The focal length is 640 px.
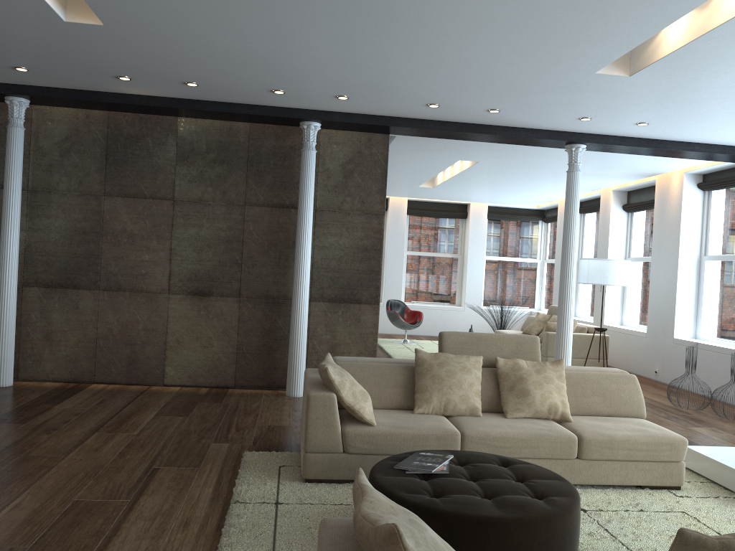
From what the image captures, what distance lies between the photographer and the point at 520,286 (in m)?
14.6

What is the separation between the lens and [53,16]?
439cm

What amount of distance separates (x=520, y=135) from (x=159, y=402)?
4586 mm

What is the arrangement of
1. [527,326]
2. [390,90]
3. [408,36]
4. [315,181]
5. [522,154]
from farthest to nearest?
[527,326]
[522,154]
[315,181]
[390,90]
[408,36]

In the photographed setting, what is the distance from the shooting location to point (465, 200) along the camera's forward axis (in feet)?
44.8

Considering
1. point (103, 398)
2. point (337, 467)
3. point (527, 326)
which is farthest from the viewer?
point (527, 326)

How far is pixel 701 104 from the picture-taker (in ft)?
18.3

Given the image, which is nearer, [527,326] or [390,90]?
[390,90]

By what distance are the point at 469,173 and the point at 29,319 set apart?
6478 millimetres

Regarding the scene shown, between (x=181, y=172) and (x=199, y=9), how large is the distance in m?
2.93

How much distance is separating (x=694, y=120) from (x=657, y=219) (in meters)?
3.68

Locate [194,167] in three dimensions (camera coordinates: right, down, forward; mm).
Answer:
(-1866, -1163, 6851)

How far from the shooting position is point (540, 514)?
2775 mm

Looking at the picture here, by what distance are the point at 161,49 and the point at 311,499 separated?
11.6 ft

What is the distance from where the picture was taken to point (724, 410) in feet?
24.0

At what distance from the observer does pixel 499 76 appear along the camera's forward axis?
513cm

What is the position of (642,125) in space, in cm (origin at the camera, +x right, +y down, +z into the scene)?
(277, -151, 641)

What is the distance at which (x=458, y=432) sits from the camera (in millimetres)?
4094

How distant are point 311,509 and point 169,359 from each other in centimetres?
377

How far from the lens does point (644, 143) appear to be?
698 centimetres

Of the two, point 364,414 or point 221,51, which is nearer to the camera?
point 364,414

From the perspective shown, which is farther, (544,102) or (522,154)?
(522,154)

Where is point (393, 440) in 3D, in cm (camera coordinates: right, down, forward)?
(17, 104, 402)
